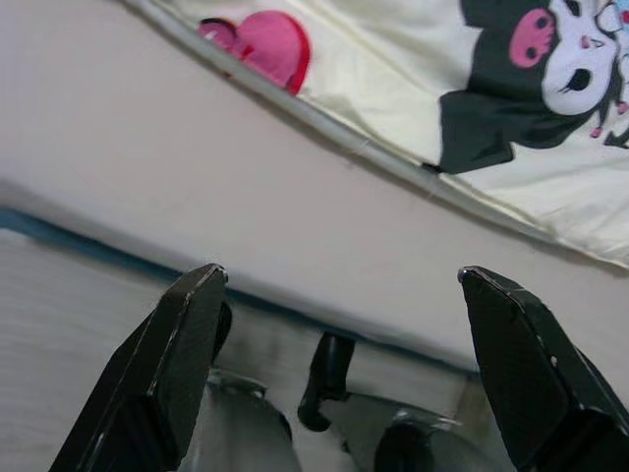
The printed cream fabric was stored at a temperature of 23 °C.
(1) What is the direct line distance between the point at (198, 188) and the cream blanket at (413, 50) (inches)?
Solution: Roughly 7.1 inches
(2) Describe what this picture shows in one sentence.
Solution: Two dark gripper fingers reach in from the bottom of the view over a pale surface with a blue lower edge, with cream fabric printed with a cartoon character at the top right and a grey floor below.
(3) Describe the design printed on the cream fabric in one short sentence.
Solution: It shows a cartoon character with a white face and a black hood bearing a pink skull.
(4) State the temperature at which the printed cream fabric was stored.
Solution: 23 °C
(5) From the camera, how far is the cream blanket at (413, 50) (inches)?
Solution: Roughly 11.0 inches
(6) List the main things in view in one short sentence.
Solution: There is a printed cream cloth, a pale surface with a blue edge, a greyish floor, two black gripper fingers and some dark and grey objects between them.
